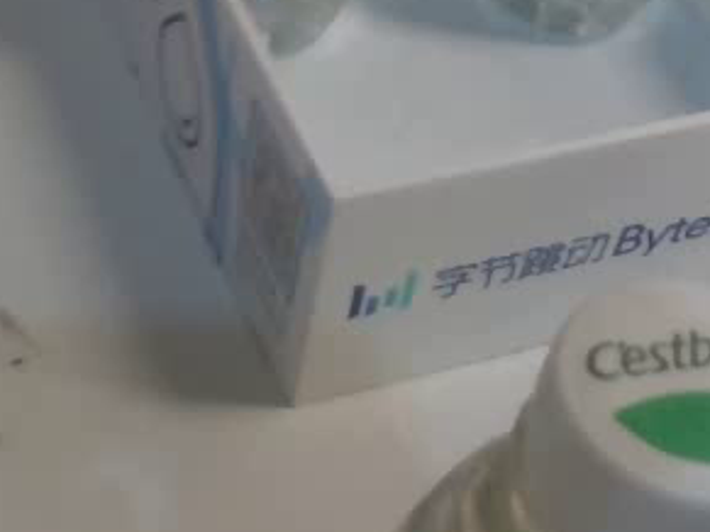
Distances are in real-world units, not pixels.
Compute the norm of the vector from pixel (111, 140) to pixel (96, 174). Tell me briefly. Pixel (111, 140) and pixel (96, 174) sit about 1.5 centimeters from each other.
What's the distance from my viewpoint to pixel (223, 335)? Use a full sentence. From the viewpoint of this photo, pixel (223, 335) is 39.4 centimeters away.
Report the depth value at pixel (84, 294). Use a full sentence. Seen from the camera, pixel (84, 294) lies at a depth of 39.5 centimeters.
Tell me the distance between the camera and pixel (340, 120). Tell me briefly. The z-distance from the camera to pixel (340, 120) is 45.5 centimeters.
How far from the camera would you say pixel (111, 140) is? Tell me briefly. The depth of pixel (111, 140) is 43.4 centimeters.
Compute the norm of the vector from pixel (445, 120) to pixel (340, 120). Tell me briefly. Straight-line distance, pixel (445, 120) to pixel (340, 120): 3.3 centimeters.
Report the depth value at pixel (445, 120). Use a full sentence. The estimated depth of pixel (445, 120) from the camera is 46.3 centimeters.
